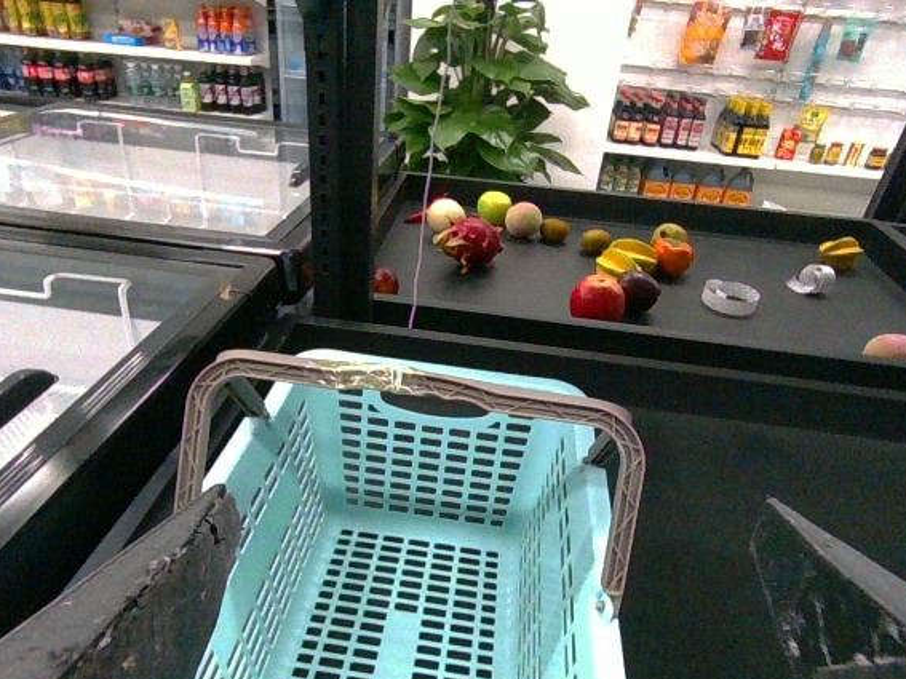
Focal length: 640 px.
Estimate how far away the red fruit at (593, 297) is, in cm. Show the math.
True span: about 9.5 cm
Opposite edges: (571, 297), (625, 297)
Apparent span = 625 - 571 = 54 px
Distance from the camera = focal length * true span / apparent span = 640 * 9.5 / 54 = 112.6 cm
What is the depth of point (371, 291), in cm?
101.3
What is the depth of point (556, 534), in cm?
54.2
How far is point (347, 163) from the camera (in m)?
0.85
